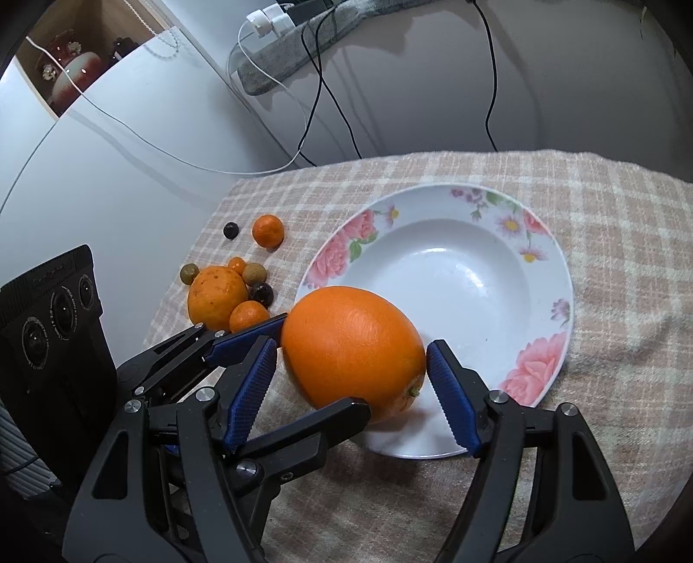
Say whether the spot at column 248, row 192 sits closer to the lens than the spot at column 282, row 239 does.

No

Along the viewing direction, how far away is the spot at column 301, row 212? I need it in centimeters. Round it. Use a full sentence.

In this image, the depth of the spot at column 301, row 212 is roughly 31 cm.

Which one is more distant from the lens: the spot at column 160, row 402 or the spot at column 497, row 179? Use a full sentence.

Of the pair the spot at column 160, row 402 and the spot at column 497, row 179, the one farther out is the spot at column 497, row 179.

Depth to the spot at column 241, row 127, please. I need it in centimeters. Round it. Use a full sentence.

The z-distance from the camera to the spot at column 241, row 127 is 49 cm.

Give the depth of the spot at column 347, row 73 relative to the camera. I need it in centimeters. Round it. Use a full sentence.

The camera sees the spot at column 347, row 73 at a depth of 35 cm.

